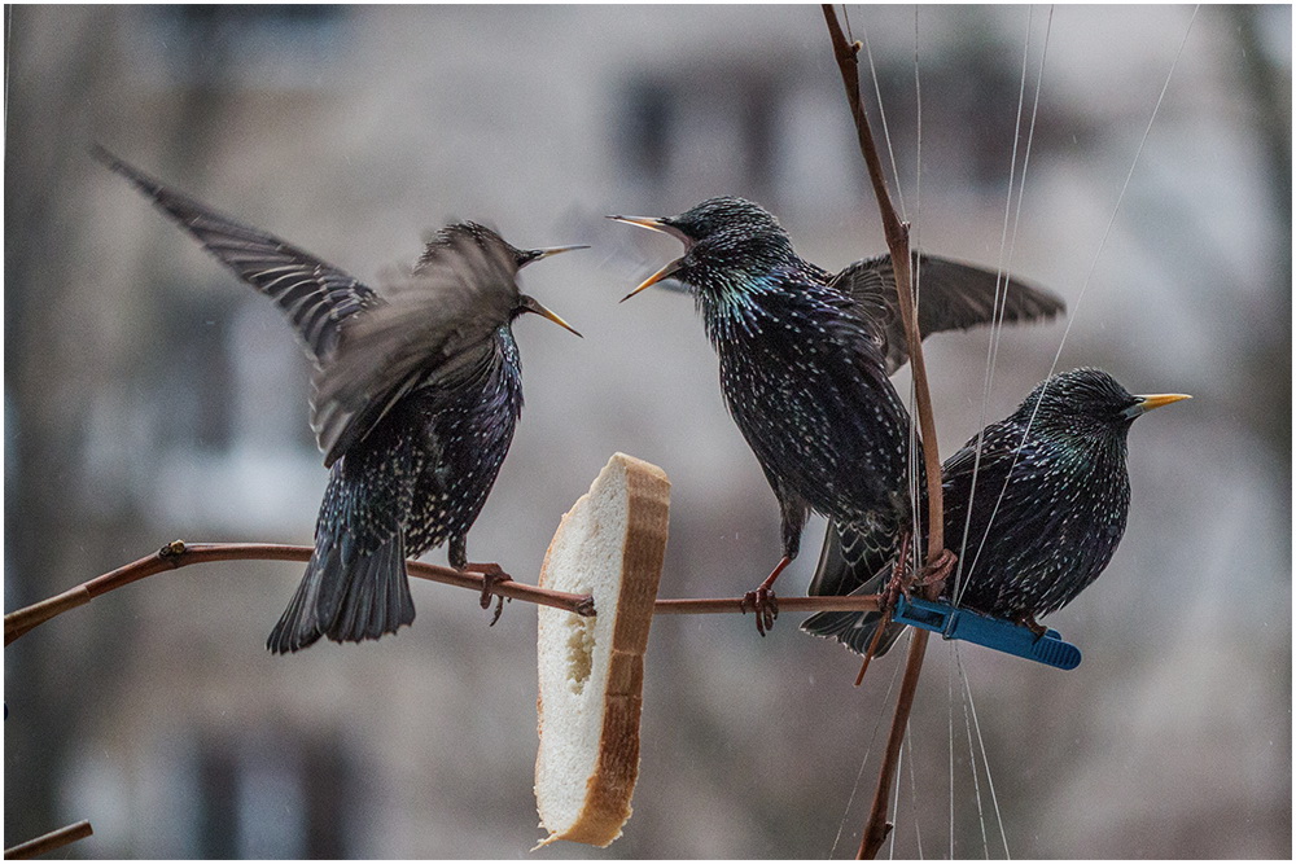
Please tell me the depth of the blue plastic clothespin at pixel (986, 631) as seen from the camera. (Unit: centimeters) 57.8cm
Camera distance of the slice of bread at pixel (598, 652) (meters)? 0.578m
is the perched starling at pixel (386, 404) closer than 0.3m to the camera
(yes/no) no
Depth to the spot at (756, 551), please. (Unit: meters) 0.729m
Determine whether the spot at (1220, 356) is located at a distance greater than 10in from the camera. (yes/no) yes
